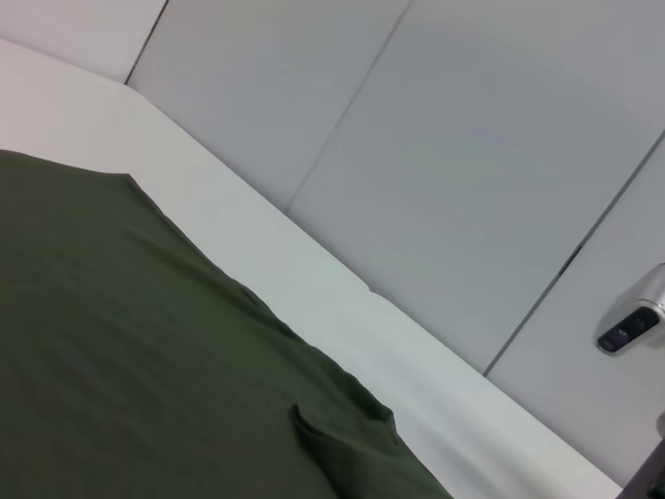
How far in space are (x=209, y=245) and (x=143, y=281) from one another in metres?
0.17

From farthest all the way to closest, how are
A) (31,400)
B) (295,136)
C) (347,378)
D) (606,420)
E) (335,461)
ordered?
(295,136)
(606,420)
(347,378)
(335,461)
(31,400)

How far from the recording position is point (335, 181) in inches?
39.40

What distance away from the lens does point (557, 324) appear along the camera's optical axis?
85.5 centimetres

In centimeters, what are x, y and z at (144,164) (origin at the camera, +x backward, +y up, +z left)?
(-86.4, 10.2, 22.6)

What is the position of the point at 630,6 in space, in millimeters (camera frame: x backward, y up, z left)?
(-829, 275, -336)

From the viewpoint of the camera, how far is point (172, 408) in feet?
1.45

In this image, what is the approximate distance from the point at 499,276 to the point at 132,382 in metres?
0.56

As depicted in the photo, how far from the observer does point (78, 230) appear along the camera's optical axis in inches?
23.38

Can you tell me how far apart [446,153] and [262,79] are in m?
0.31

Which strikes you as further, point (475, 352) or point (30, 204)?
point (475, 352)

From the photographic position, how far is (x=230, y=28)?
3.568ft

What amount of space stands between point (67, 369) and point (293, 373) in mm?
207

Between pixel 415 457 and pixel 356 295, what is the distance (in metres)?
0.35

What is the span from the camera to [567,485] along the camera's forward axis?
721 mm

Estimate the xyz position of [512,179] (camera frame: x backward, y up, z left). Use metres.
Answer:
(-0.885, 0.085, -0.219)

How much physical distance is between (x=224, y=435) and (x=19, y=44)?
78.6cm

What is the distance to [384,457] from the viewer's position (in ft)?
1.75

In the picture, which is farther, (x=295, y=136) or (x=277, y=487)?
(x=295, y=136)

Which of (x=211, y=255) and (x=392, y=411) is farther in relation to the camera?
(x=211, y=255)

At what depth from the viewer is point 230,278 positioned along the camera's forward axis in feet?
2.23

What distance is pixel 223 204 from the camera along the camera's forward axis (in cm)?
90.1

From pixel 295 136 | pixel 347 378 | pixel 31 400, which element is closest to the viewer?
pixel 31 400
